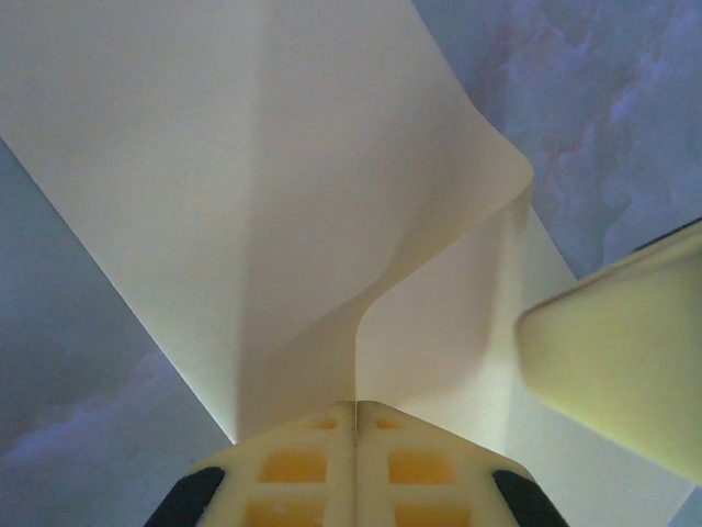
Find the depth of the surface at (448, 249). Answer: Around 0.111m.
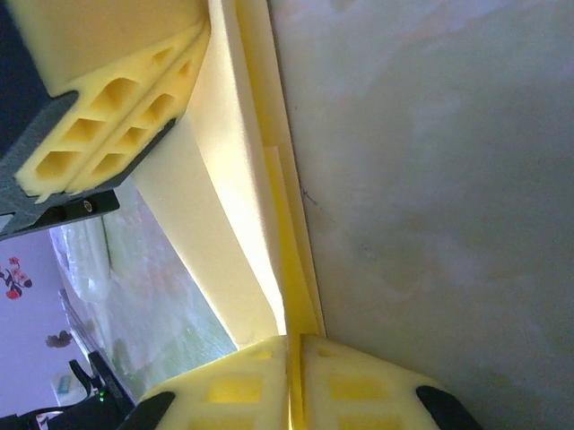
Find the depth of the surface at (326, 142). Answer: Around 0.072m.
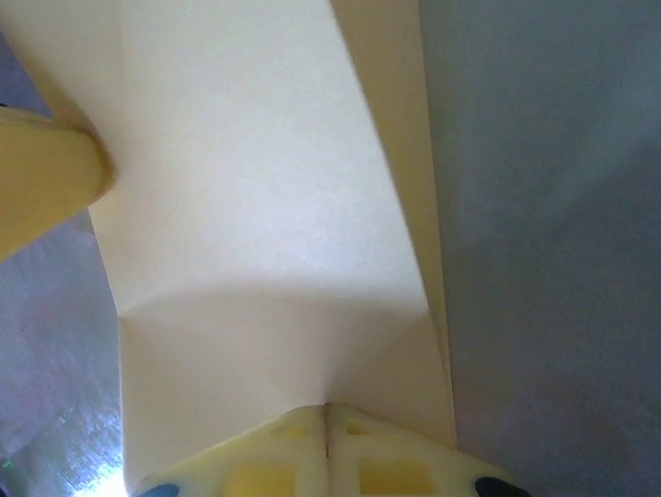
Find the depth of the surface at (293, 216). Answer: Around 0.080m.
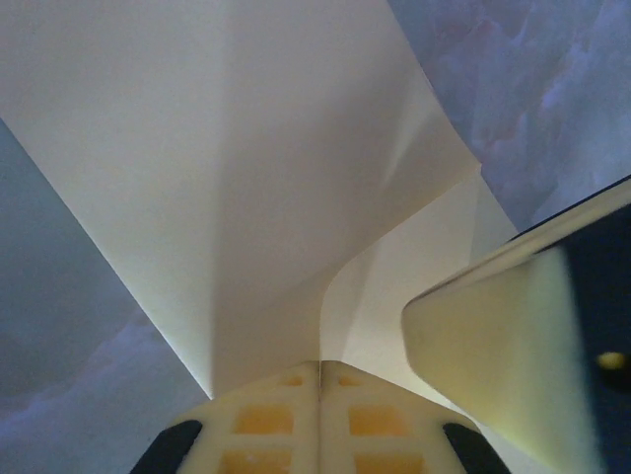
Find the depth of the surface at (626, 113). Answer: Around 0.156m.
